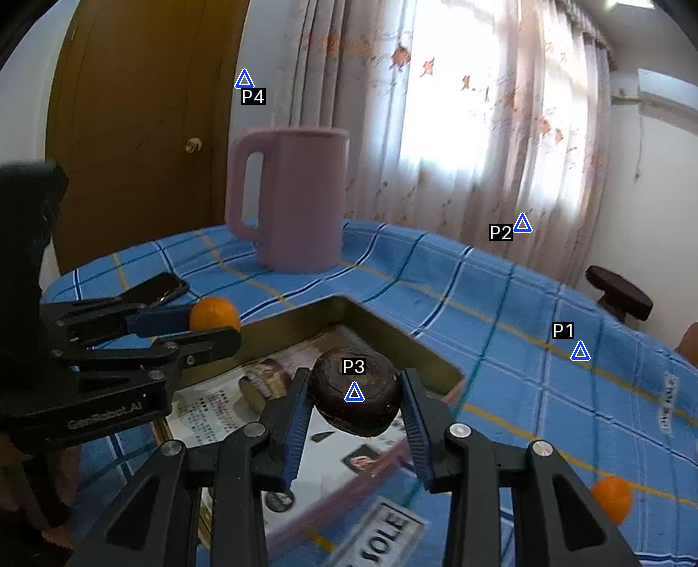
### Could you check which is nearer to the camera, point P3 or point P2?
Point P3

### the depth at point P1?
About 27 centimeters

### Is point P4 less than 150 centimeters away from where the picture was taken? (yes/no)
Yes

